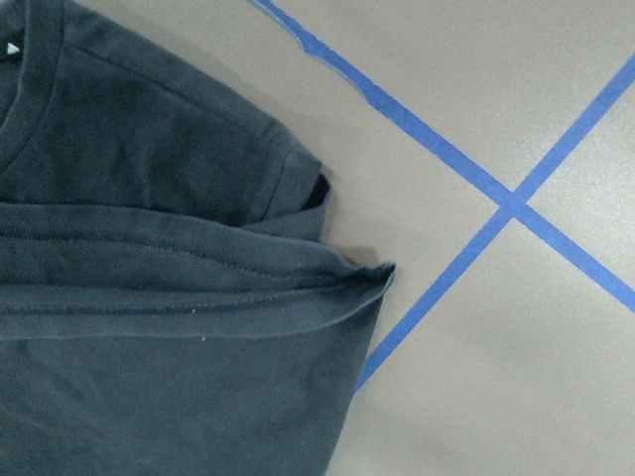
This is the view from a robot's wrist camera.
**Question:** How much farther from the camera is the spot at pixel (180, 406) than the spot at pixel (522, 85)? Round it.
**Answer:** 4 centimeters.

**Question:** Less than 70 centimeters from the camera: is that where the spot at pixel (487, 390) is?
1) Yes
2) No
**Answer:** 1

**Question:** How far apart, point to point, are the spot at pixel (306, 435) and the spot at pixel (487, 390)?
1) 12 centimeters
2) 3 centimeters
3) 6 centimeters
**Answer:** 1

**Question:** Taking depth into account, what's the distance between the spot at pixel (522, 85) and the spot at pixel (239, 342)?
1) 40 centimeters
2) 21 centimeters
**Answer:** 2

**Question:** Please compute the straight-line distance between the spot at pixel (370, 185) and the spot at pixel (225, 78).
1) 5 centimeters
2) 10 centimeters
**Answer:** 2

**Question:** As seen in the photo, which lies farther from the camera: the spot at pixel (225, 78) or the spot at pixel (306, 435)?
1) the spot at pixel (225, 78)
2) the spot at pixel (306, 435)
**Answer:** 2

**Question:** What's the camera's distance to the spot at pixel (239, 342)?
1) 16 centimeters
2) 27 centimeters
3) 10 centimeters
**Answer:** 2

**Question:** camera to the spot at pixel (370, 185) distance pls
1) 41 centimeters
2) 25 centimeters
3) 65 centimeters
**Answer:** 2

